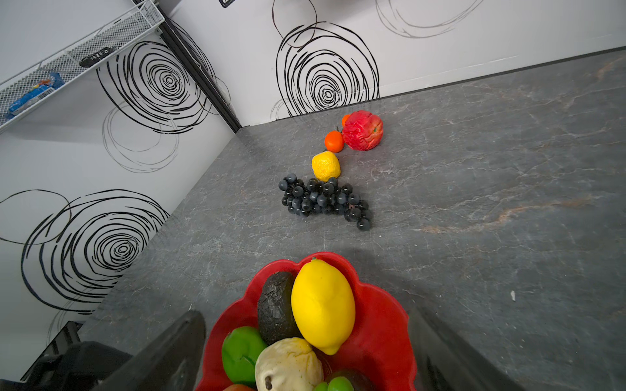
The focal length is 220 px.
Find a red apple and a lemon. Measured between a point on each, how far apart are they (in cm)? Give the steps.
Red apple: at (364, 124), depth ≈ 39.6 cm
Lemon: at (322, 297), depth ≈ 22.4 cm
Gap in the image plane ≈ 23.5 cm
Depth gap = 39.6 − 22.4 = 17.2 cm
Total distance = √(gap in the image plane² + depth gap²) = √(23.5² + 17.2²) = 29.1 cm
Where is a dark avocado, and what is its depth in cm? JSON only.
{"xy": [277, 322], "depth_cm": 24.9}
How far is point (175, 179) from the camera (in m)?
0.736
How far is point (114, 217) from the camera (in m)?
0.617
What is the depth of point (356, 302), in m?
0.245
